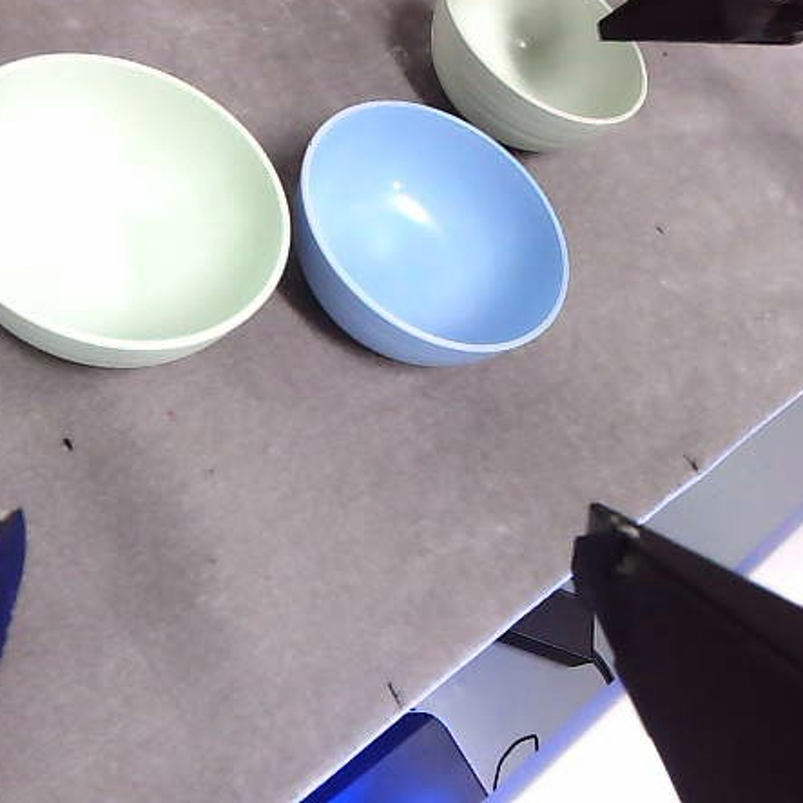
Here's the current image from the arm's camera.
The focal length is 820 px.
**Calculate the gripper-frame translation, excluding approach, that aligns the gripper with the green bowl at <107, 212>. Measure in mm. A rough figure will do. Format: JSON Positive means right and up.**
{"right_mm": -88, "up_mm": 9}

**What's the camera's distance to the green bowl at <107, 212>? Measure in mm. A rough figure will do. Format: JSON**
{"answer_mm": 367}

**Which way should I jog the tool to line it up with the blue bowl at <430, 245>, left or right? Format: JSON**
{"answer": "right"}

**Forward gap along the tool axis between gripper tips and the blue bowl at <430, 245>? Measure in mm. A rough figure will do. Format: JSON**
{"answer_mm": 311}

